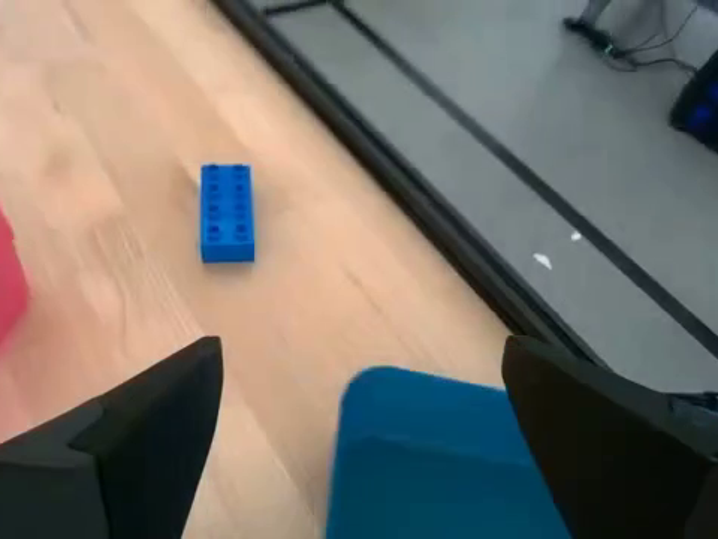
**In terms of distance to the camera, which is greater: the spot at <524, 210> or the blue block at <228, 213>?**
the spot at <524, 210>

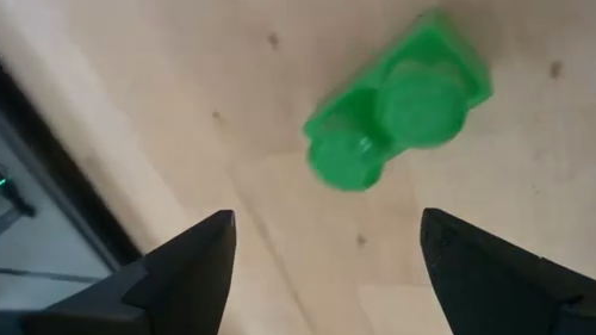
**In terms of distance to the camera, which is greater: the spot at <256, 70> or the spot at <436, 244>?**
the spot at <256, 70>

